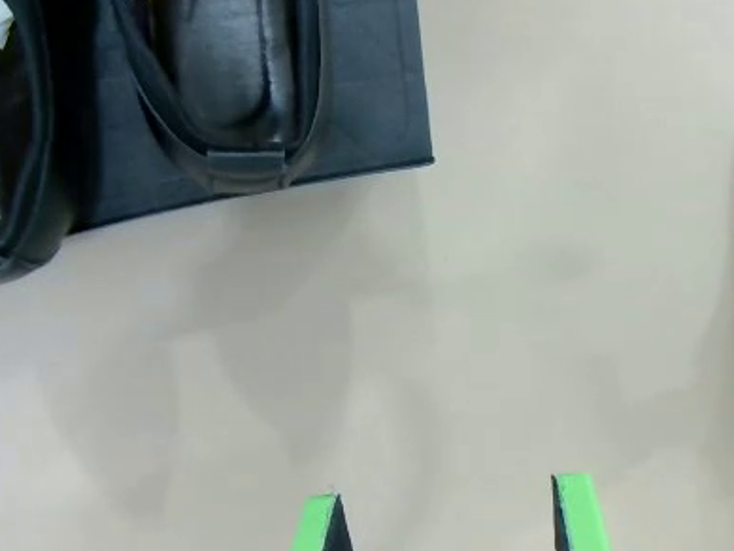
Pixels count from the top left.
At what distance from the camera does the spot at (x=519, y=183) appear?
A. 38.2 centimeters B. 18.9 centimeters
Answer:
A.
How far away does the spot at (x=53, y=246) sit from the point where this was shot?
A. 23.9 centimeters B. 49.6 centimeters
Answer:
A.
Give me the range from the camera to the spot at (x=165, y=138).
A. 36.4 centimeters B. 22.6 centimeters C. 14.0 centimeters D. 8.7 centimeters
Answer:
B.
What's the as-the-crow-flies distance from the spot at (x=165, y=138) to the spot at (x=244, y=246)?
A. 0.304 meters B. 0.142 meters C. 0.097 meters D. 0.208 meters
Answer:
B.
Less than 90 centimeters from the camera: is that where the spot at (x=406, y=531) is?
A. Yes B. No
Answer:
A.
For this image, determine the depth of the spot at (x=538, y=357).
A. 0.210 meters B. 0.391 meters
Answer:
B.
